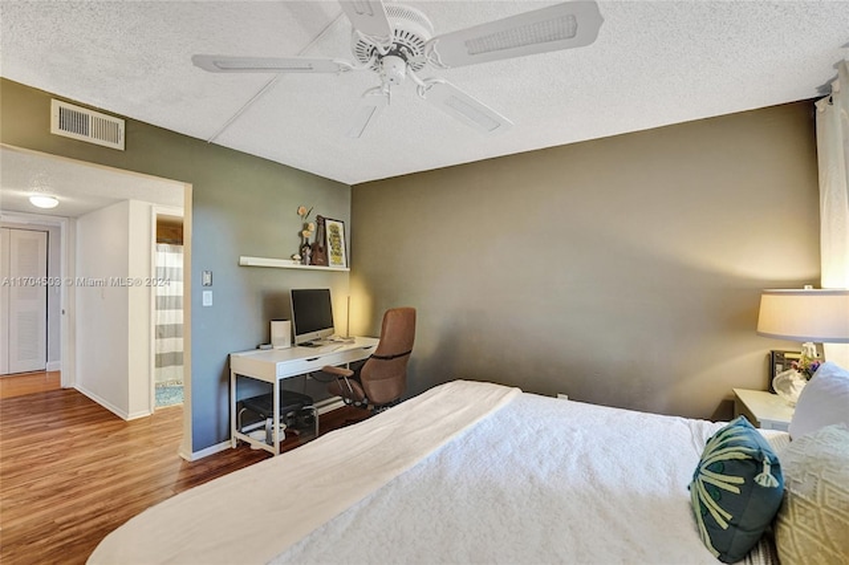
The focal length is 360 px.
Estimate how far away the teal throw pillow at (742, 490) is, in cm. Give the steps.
Endpoints: (736, 418), (735, 563)
Actual span ≈ 37.6 cm
Apparent span = √((736 − 735)² + (563 − 418)²) = 145 px
Distance from the camera = focal length × actual span / apparent span = 360 × 37.6 / 145 = 93.4 cm
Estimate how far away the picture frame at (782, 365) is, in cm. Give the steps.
Endpoints: (774, 349), (774, 393)
Actual span ≈ 26.2 cm
Apparent span = 393 − 349 = 44 px
Distance from the camera = focal length × actual span / apparent span = 360 × 26.2 / 44 = 214.4 cm
